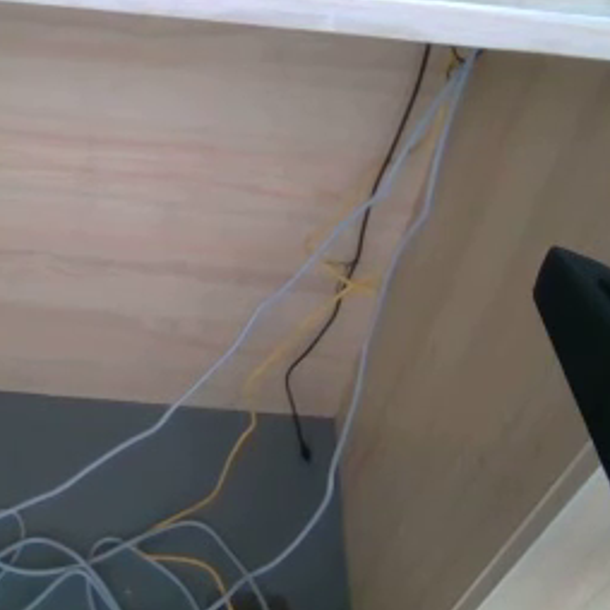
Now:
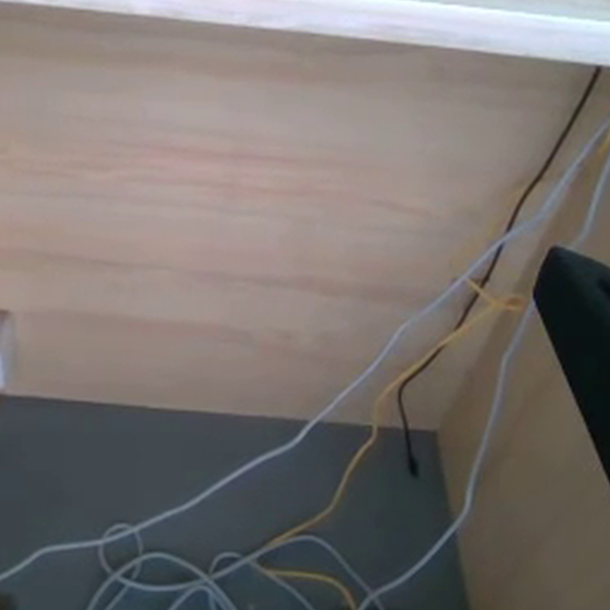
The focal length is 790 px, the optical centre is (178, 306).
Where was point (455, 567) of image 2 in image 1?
[340, 554]
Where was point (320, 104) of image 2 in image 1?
[164, 86]
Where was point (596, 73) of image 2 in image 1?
[427, 51]
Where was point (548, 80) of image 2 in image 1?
[386, 59]
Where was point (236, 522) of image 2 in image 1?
[120, 507]
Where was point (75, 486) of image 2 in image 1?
out of view
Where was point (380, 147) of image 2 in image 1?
[230, 130]
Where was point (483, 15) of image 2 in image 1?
out of view
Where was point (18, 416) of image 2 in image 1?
out of view
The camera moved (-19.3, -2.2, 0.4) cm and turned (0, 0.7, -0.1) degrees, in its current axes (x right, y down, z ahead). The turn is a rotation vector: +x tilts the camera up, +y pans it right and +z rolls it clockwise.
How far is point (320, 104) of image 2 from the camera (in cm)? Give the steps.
Same point in image 1: (164, 86)
Lens distortion: small
Corrected for the turn = (164, 86) rotated by (0, -0.7, 0.1) degrees = (155, 86)
Shift in x = 155 - 320 = -165 px
Pixels from centre = 155 - 178 = -23 px
Depth = (focal length * move right - pixels from centre * move ahead) / shift = (790 * (-19.3) - (-23) * 0.4) / (-165) = (-15247 - (-9.2)) / (-165) = -15237.8 / (-165) = 92.4 cm
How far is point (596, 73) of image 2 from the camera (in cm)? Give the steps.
Same point in image 1: (427, 51)
Lens distortion: small
Corrected for the turn = (427, 51) rotated by (0, -0.7, 0.1) degrees = (417, 52)
Shift in x = 417 - 596 = -179 px
Pixels from centre = 417 - 178 = 239 px
Depth = (focal length * move right - pixels from centre * move ahead) / shift = (790 * (-19.3) - 239 * 0.4) / (-179) = (-15247 - 95.6) / (-179) = -15342.6 / (-179) = 85.7 cm
